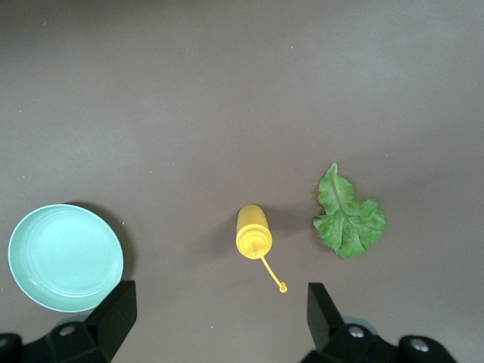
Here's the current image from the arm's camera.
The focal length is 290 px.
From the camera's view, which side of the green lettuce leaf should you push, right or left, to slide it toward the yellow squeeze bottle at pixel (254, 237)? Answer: Right.
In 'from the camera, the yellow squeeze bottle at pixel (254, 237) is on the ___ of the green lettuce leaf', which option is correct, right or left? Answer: Left.
